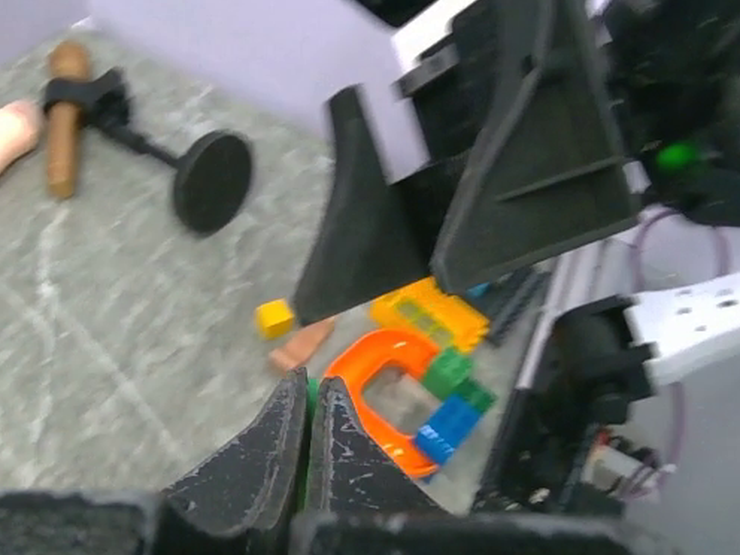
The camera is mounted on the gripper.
The distance from the camera to the spot at pixel (366, 182) is 30.2 cm.
From the viewpoint of this photo, the spot at pixel (284, 163) is 77.5 cm away.
Of the spot at pixel (710, 472) and the spot at pixel (646, 321), the one farther from the camera is the spot at pixel (710, 472).
The 3D distance between the spot at pixel (710, 472) and the spot at pixel (343, 284) comes to 52.0 cm.
